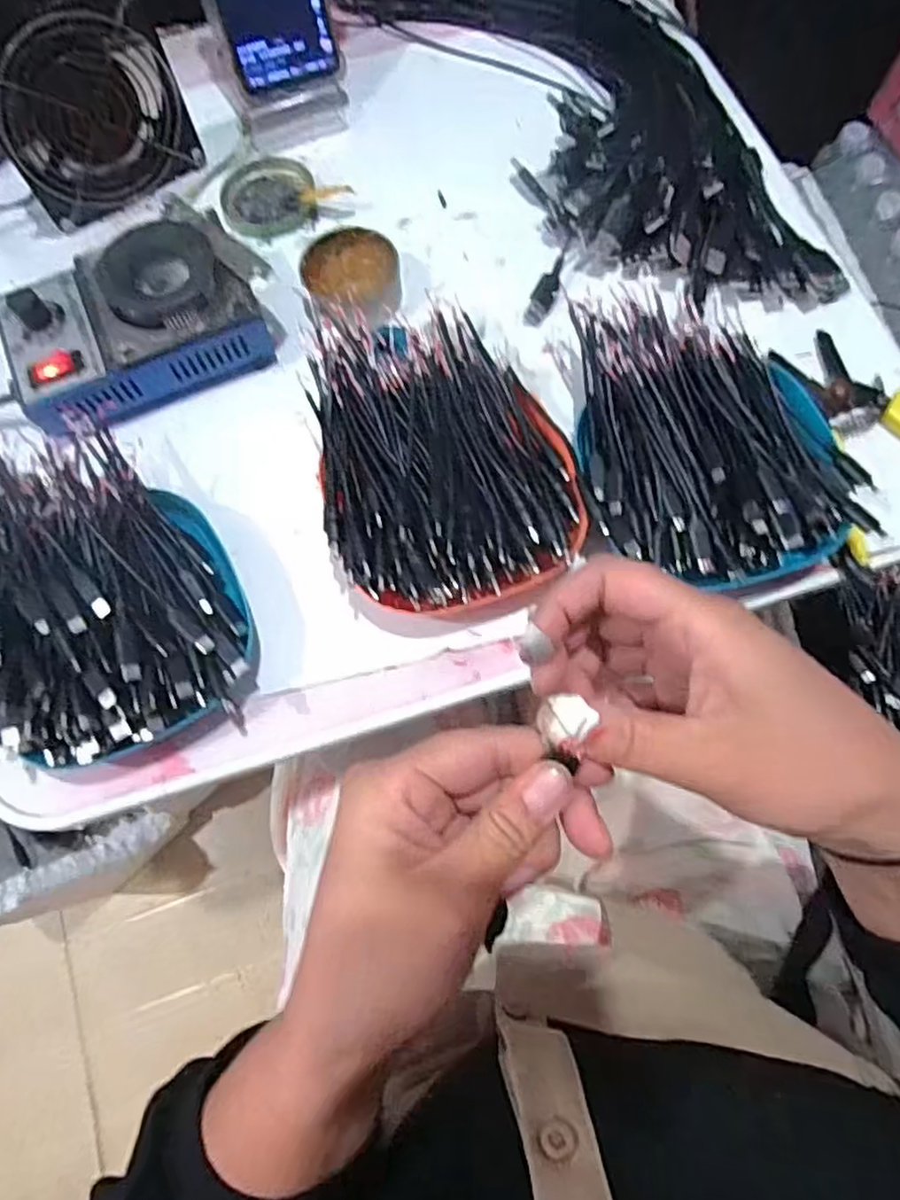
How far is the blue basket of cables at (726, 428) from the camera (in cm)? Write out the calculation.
Endpoints: (580, 475), (869, 475)
Actual size ~ 16.5 cm
Size in the image = 869 - 580 = 289 px
Focal length ~ 670 px
Distance = focal length * actual size / size in the image = 670 * 16.5 / 289 = 38.3 cm
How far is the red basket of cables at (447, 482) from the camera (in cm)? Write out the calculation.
Endpoints: (441, 309), (441, 617)
Actual size ~ 17.5 cm
Size in the image = 617 - 309 = 308 px
Distance = focal length * actual size / size in the image = 670 * 17.5 / 308 = 38.1 cm
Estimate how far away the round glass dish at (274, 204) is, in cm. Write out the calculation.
Endpoints: (220, 206), (315, 206)
Actual size ~ 7.0 cm
Size in the image = 315 - 220 = 95 px
Distance = focal length * actual size / size in the image = 670 * 7.0 / 95 = 49.4 cm
